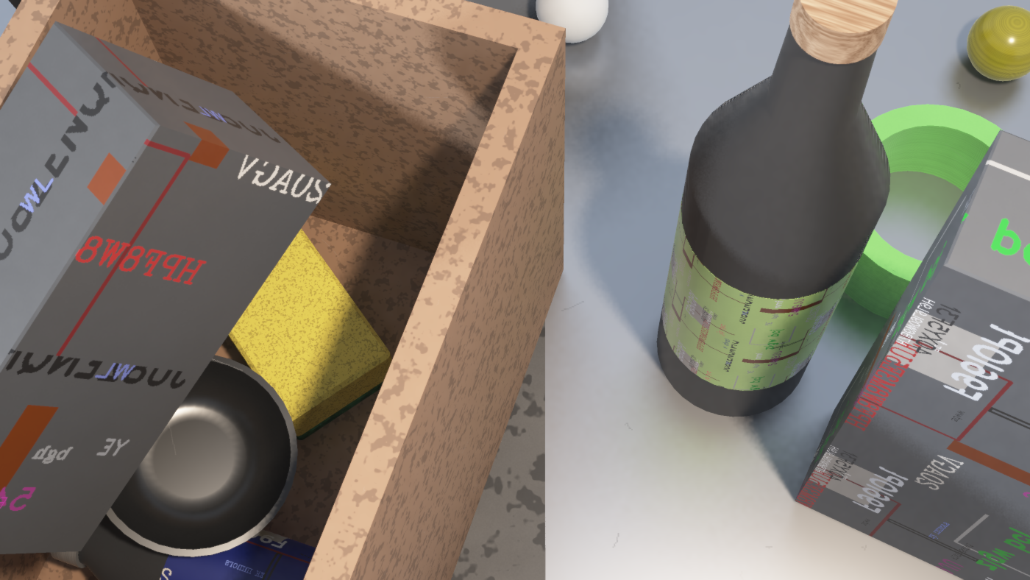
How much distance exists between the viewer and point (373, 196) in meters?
0.673

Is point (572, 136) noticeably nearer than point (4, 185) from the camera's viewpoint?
No

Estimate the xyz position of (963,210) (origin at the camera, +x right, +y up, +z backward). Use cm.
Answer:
(13.9, 2.5, -42.4)

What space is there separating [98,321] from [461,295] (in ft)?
0.391

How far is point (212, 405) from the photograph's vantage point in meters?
0.624

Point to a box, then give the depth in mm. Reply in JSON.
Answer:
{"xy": [121, 266], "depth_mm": 420}

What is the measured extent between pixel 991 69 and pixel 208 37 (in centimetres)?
40.9

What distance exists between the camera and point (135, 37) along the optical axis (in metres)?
0.587

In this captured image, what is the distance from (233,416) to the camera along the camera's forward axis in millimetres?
625

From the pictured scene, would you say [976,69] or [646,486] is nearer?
[646,486]

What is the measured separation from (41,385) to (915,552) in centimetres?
40.7

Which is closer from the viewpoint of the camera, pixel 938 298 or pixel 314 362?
pixel 938 298

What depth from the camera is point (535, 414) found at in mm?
681

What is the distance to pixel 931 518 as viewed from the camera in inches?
23.32

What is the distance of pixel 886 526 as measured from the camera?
0.629 metres

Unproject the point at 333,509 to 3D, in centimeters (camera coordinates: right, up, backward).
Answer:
(-5.8, -7.0, -44.0)

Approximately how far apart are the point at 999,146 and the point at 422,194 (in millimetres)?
302

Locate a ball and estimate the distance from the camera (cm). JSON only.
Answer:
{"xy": [1000, 43], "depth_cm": 71.7}

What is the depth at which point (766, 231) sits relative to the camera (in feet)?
1.639
